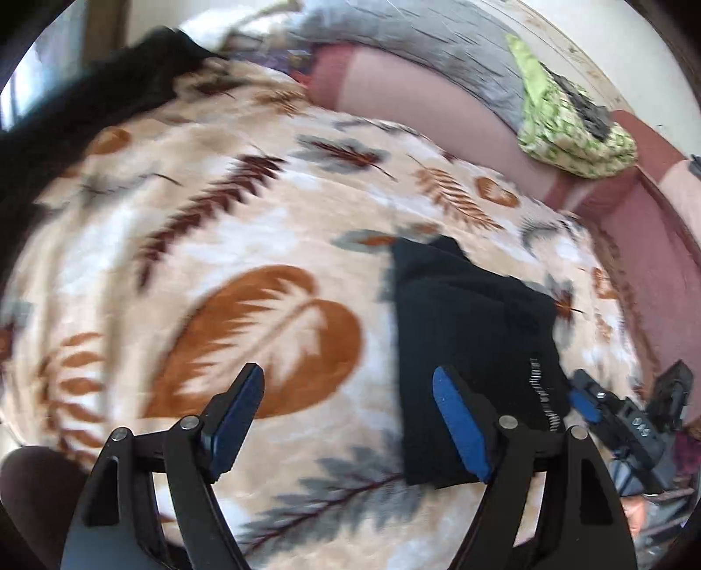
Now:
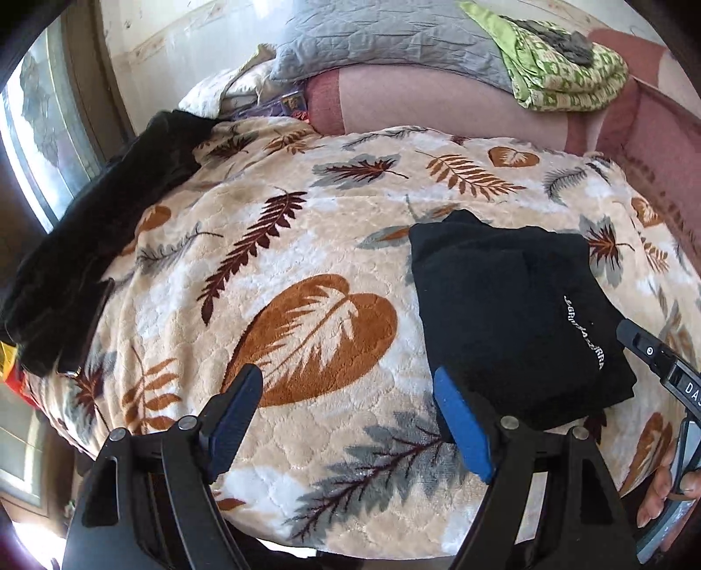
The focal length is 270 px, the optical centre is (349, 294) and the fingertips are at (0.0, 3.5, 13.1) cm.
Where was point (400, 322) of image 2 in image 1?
[368, 345]
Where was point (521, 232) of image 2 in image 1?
[503, 281]
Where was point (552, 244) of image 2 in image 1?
[531, 302]
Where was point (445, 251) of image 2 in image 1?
[433, 282]
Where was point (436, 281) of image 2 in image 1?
[417, 310]
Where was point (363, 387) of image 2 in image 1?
[319, 414]
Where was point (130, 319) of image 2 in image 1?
[55, 265]
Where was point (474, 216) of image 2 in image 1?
[458, 247]
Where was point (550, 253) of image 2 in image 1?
[528, 312]
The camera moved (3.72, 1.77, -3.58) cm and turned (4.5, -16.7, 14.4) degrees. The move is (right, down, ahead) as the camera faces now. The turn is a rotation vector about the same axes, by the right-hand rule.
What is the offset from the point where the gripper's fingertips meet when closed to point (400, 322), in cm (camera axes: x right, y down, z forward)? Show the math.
Match in image 1: (368, 345)
Lens distortion: small
Corrected for the turn = (368, 345) rotated by (-4.5, 16.7, -14.4) degrees = (468, 354)
Shift in x = 468 - 400 = 68 px
Pixels from centre = 468 - 349 = 119 px
Depth = (focal length * move right - pixels from centre * move ahead) / shift = (270 * 3.72 - 119 * (-3.58)) / 68 = (1004.4 - (-426.02)) / 68 = 1430.42 / 68 = 21.0 cm
Right of the camera = (x - centre x) * depth / focal length = (400 - 349) * 21.0 / 270 = 4.0 cm
Down from the camera = (y - centre y) * depth / focal length = (322 - 294) * 21.0 / 270 = 2.2 cm
From the fingertips = (right, down, depth) - fingertips = (4.0, 2.2, 21.0) - (0.0, 3.5, 13.1) = (4.0, -1.3, 7.9) cm
Would the fingertips close on that exact spot? no
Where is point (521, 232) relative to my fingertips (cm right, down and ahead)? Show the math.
Match in image 1: (503, 281)
Lens distortion: noticeable, but triangulation still works here
Corrected for the turn = (503, 281) rotated by (-4.5, 16.7, -14.4) degrees = (621, 243)
Shift in x = 621 - 521 = 100 px
Pixels from centre = 621 - 349 = 272 px
Depth = (focal length * move right - pixels from centre * move ahead) / shift = (270 * 3.72 - 272 * (-3.58)) / 100 = (1004.4 - (-973.76)) / 100 = 1978.16 / 100 = 19.8 cm
Right of the camera ~ 15.2 cm
Down from the camera ~ -5.4 cm
From the fingertips = (right, down, depth) - fingertips = (15.2, -5.4, 19.8) - (0.0, 3.5, 13.1) = (15.2, -8.9, 6.7) cm
Would the fingertips close on that exact spot? no
